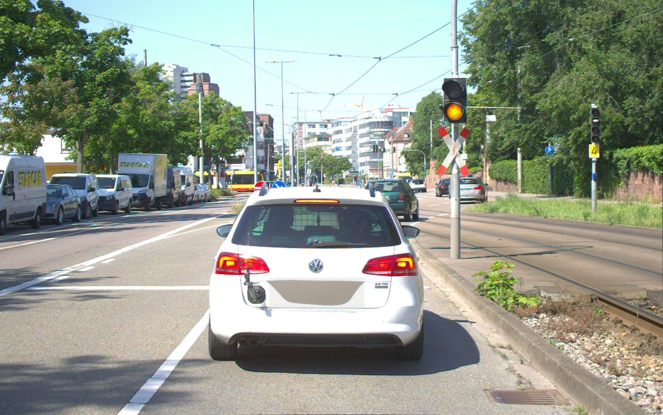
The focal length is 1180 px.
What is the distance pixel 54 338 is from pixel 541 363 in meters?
4.59

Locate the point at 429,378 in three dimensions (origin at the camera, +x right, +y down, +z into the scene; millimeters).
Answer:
(780, 1360, 9234)

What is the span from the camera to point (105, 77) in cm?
6133

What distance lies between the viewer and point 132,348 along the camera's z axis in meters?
10.7

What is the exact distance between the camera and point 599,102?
5778 centimetres

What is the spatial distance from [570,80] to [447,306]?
161ft

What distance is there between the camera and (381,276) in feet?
29.6

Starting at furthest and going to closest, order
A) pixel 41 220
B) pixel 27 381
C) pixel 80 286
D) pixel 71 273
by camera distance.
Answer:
1. pixel 41 220
2. pixel 71 273
3. pixel 80 286
4. pixel 27 381

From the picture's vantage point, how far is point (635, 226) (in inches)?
1223

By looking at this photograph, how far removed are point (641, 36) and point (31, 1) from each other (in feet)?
91.4

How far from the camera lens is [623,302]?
527 inches

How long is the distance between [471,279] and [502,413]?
8302 mm

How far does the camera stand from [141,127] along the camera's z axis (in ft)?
234

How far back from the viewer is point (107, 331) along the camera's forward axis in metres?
11.9

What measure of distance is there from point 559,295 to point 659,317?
233 cm

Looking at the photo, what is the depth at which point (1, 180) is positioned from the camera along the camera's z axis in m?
37.9

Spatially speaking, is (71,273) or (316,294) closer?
(316,294)

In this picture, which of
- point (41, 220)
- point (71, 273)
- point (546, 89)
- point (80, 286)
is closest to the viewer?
point (80, 286)

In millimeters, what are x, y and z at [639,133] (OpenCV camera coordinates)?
(15772, -3536, 60202)

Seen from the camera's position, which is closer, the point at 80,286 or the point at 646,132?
the point at 80,286

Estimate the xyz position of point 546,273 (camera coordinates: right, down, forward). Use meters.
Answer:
(3.14, 1.01, 17.14)

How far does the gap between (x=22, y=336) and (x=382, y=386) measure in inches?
166

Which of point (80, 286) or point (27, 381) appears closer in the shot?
point (27, 381)
